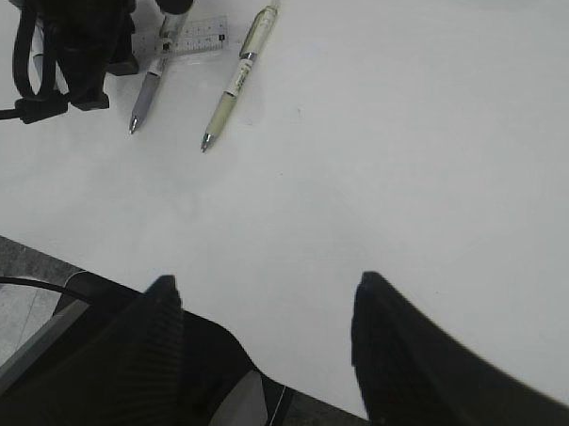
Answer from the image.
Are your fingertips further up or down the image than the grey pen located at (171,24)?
down
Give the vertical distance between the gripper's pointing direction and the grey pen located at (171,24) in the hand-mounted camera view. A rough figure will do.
4 centimeters up
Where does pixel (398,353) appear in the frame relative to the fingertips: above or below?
below
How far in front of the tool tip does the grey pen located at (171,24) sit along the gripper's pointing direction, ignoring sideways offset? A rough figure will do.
33 centimeters
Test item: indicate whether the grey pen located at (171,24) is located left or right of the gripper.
left
